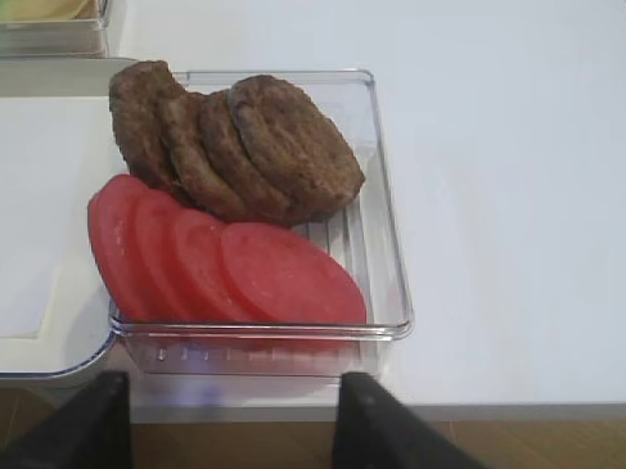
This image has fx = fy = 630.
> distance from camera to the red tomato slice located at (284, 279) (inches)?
11.9 in
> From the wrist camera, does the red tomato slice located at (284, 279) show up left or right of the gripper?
Right
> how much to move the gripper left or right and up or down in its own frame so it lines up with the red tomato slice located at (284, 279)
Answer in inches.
1.0 in right; 1.5 in down
